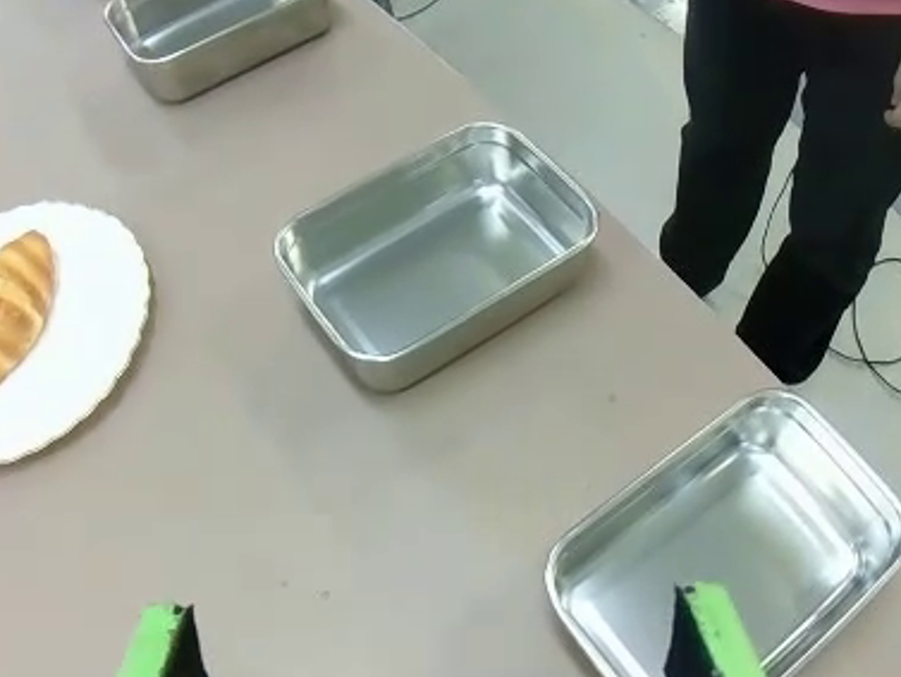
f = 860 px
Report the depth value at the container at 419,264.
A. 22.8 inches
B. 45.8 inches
A. 22.8 inches
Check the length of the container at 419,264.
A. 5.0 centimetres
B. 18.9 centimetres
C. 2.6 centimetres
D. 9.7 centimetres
B. 18.9 centimetres
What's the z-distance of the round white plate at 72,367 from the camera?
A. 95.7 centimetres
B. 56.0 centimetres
B. 56.0 centimetres
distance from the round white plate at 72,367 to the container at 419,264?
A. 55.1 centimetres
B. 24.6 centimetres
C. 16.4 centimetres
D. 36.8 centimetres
B. 24.6 centimetres
